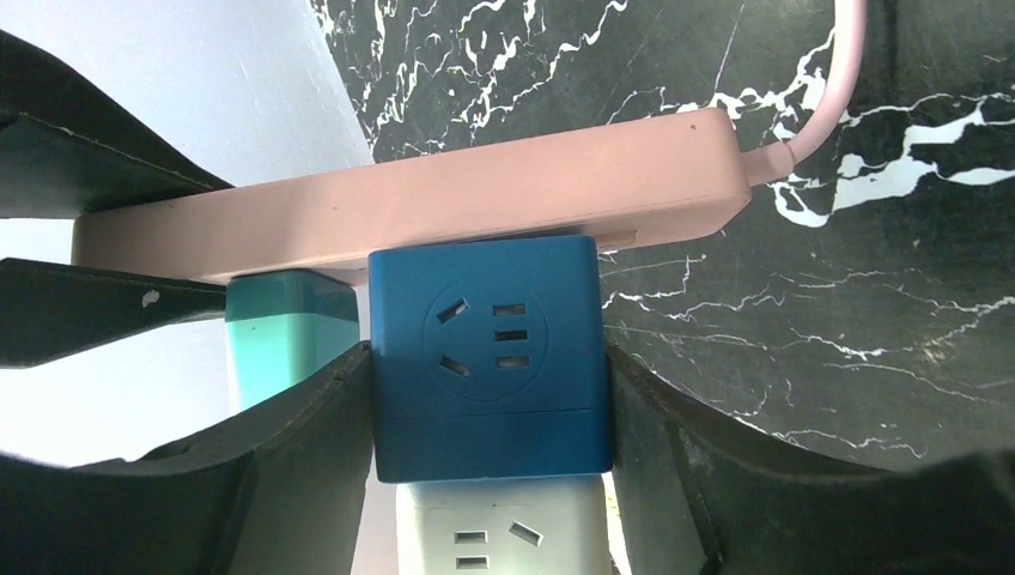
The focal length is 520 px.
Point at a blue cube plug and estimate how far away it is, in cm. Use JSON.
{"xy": [491, 388], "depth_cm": 12.5}
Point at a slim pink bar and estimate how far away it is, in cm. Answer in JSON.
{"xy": [636, 182], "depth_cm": 13.2}
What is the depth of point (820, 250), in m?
0.187
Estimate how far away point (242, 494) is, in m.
0.069
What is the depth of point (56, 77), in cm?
12.4
